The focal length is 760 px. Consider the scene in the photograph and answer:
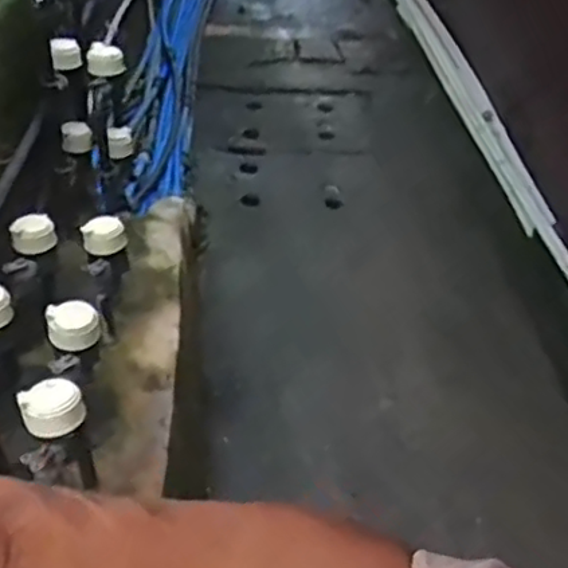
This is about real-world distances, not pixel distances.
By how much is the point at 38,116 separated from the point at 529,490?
1459mm

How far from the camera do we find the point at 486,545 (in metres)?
1.823

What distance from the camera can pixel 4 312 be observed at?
1.395 meters

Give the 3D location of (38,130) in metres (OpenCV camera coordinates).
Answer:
(-0.602, -0.376, 1.885)

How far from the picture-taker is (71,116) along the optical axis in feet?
6.686

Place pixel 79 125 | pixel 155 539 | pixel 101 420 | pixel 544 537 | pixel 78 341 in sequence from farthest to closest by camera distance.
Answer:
1. pixel 79 125
2. pixel 544 537
3. pixel 101 420
4. pixel 78 341
5. pixel 155 539

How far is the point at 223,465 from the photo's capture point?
81.62 inches

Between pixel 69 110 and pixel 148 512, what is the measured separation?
1.851 m

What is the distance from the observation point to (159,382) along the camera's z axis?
1.686 meters

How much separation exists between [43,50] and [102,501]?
168.5 centimetres

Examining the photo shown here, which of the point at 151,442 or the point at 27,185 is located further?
the point at 27,185

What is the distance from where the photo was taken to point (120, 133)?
211.7 centimetres

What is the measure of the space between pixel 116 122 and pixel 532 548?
1.523 meters

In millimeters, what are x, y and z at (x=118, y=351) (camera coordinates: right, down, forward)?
(-381, 155, 1784)

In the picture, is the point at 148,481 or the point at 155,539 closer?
the point at 155,539

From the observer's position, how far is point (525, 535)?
176.7cm

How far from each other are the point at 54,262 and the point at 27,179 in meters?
0.323

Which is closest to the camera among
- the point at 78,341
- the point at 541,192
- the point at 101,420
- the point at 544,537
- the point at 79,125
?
the point at 78,341

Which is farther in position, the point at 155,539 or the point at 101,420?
the point at 101,420

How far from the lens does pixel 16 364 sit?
5.494ft

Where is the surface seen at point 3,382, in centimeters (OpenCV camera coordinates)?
(-60.2, 21.0, 166.9)

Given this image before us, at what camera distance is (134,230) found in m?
2.195

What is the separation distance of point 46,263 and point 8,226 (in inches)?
4.49
